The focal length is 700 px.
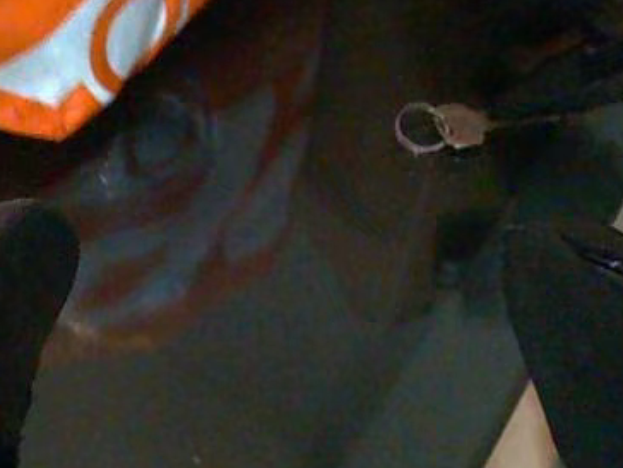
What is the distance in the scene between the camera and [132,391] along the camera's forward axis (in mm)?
260

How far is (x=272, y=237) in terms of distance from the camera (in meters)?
0.294

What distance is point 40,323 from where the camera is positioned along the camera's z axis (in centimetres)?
8.6

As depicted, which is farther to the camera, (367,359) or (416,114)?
(416,114)

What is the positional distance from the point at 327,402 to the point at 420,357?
0.038 metres

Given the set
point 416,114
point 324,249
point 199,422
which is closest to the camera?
point 199,422

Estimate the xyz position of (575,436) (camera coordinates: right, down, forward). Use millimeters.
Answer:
(30, 23, 86)

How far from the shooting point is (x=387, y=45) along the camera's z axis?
0.352 metres

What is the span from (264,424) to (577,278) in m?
0.185

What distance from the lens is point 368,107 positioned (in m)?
0.331

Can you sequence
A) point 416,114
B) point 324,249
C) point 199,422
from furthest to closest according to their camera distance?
point 416,114 → point 324,249 → point 199,422

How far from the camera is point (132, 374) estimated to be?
26.3 centimetres

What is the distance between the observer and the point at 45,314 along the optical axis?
0.088 m

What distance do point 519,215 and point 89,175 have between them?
186mm

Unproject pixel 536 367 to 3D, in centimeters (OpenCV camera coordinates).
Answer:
(2.8, 1.7, 9.5)

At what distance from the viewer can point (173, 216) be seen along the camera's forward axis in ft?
0.979

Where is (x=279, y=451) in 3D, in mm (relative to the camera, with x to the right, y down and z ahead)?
(-12, 76, 251)

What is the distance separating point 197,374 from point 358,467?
6.6 centimetres

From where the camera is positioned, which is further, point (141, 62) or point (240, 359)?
point (141, 62)

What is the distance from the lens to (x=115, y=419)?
0.255 metres

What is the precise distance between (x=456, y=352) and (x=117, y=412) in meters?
0.127

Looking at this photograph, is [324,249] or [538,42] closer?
[324,249]

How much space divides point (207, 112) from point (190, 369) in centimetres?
12.5
